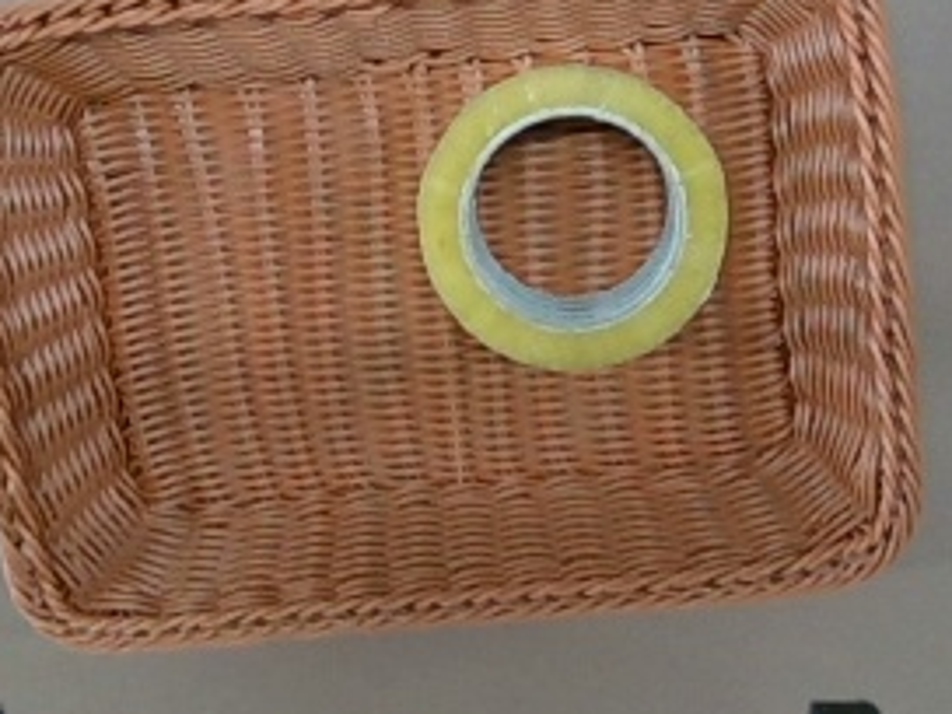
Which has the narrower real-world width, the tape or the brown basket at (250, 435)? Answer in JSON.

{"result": "tape"}

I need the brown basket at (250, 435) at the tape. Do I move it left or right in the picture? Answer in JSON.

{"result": "right"}

